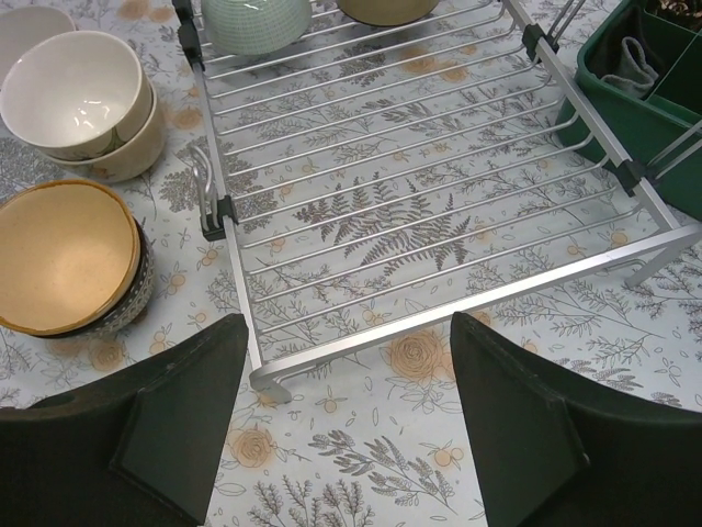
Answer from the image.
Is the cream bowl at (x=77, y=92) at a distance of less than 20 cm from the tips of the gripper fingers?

Nope

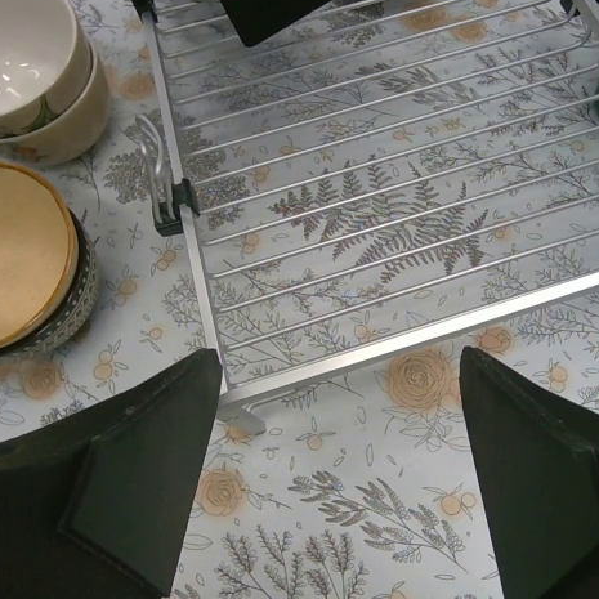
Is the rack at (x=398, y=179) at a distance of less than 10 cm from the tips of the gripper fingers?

Nope

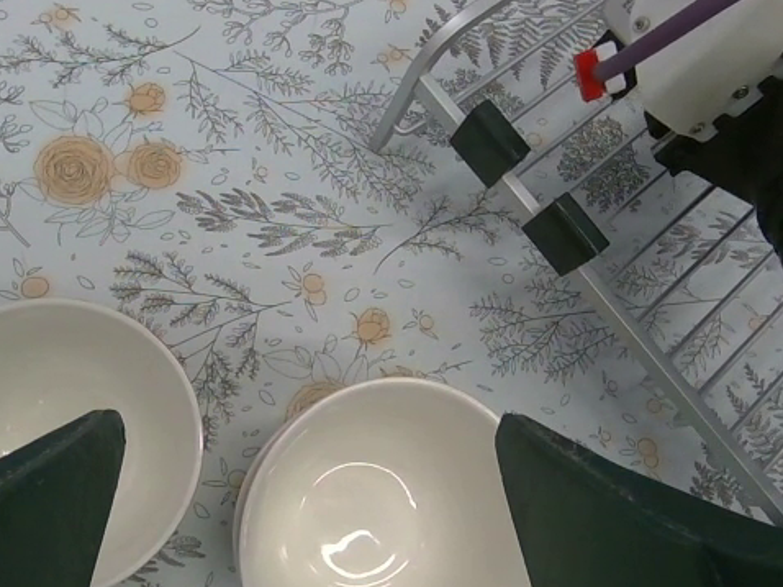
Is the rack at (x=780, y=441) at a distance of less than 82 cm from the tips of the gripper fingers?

Yep

